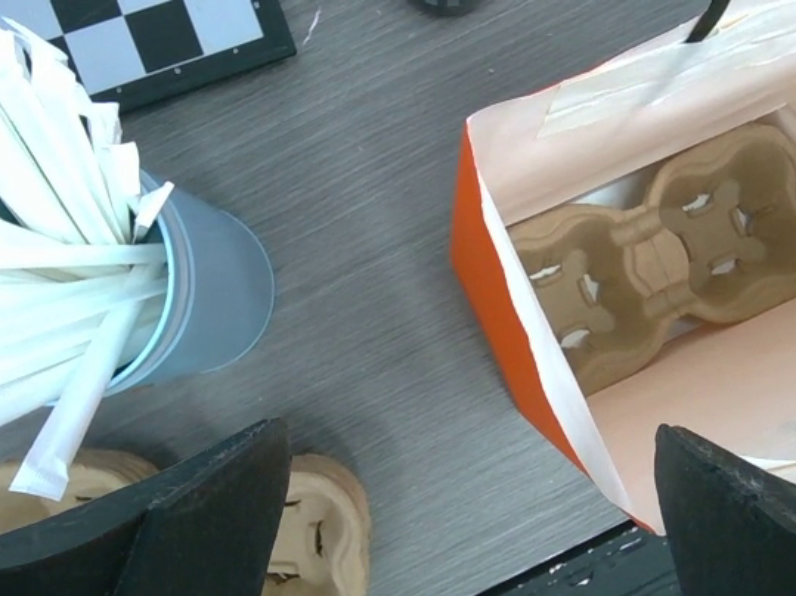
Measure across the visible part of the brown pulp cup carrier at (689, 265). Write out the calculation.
Real size ≈ 9.3 cm
Endpoints: (652, 183), (716, 322)
Size in the image = √((716 - 652)² + (322 - 183)²) = 153 px
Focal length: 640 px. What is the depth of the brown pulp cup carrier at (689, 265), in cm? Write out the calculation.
Depth = focal length × real size / size in the image = 640 × 9.3 / 153 = 38.9 cm
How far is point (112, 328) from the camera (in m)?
0.264
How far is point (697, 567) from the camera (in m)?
0.120
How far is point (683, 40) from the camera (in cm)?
15.9
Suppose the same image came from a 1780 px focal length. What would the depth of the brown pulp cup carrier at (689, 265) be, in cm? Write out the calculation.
Depth = focal length × real size / size in the image = 1780 × 9.3 / 153 = 108.2 cm
